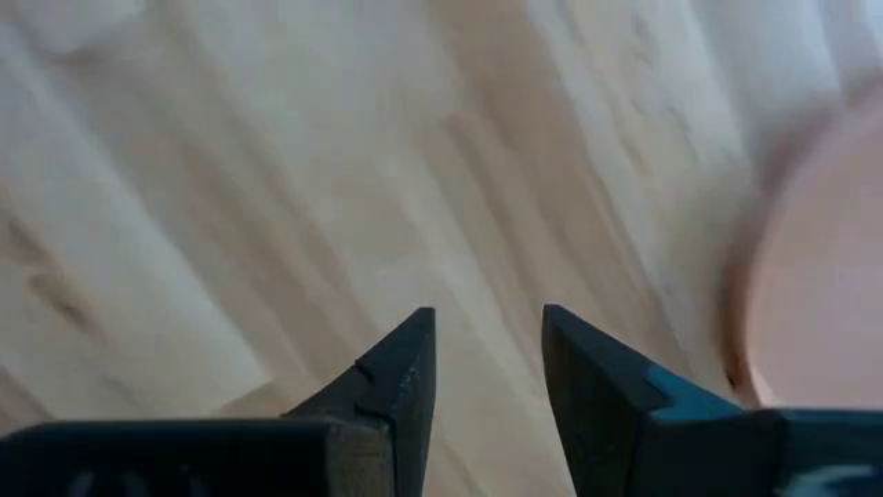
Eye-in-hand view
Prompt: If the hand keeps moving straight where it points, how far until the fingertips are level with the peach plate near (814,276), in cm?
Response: 8.7

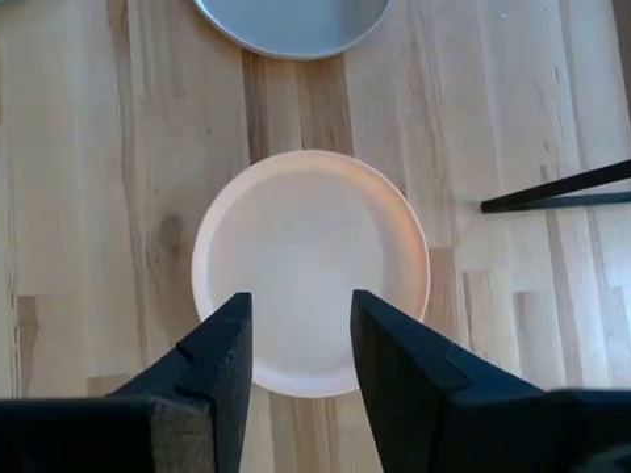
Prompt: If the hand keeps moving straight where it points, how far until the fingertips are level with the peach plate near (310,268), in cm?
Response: 21.6

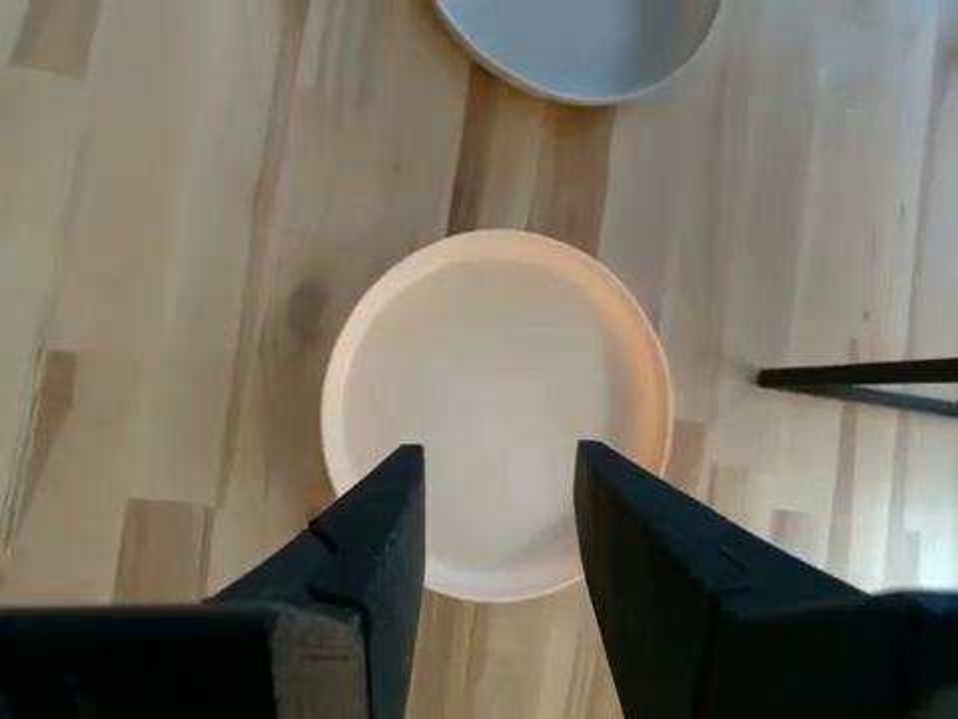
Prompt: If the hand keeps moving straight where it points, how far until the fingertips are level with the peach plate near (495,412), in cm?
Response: 21.8

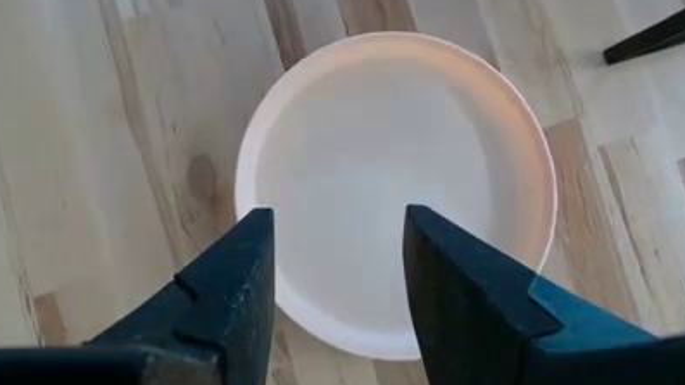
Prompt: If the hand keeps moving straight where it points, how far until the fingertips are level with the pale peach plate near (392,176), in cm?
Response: 21.4

